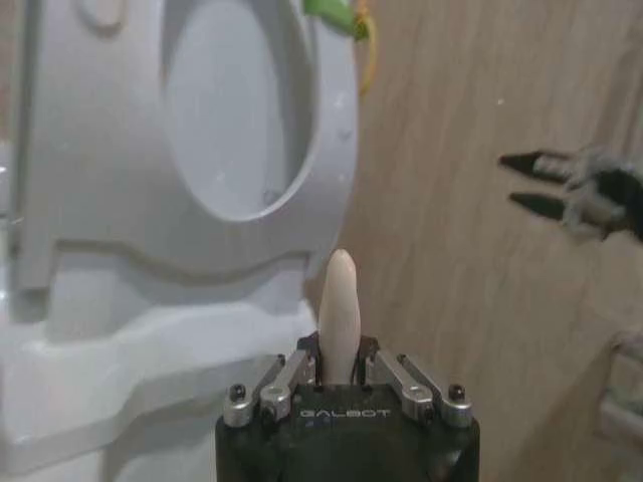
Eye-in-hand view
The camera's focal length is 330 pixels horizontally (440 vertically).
* **shallower of point 553,369 and point 43,340:** point 43,340
* **shallower of point 372,154 and point 142,382:** point 142,382
* **shallower of point 155,81 and point 370,303:** point 155,81
